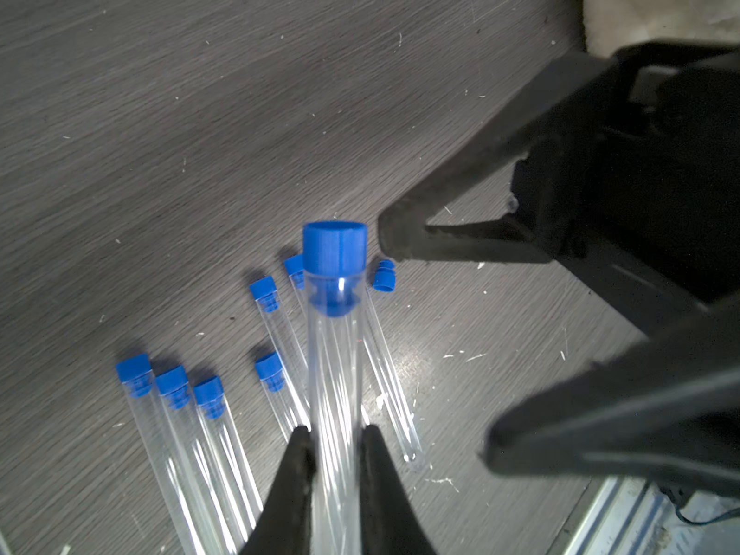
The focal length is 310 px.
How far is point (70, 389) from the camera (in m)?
0.17
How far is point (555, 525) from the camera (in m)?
0.27
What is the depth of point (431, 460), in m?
0.23
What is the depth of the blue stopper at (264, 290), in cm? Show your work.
Physical size ≈ 2.1 cm
Opposite edges: (259, 280), (274, 310)
Size in the image = √((274 − 259)² + (310 − 280)²) = 34 px
Distance from the camera = focal length × physical size ÷ size in the image = 310 × 2.1 ÷ 34 = 19.1 cm
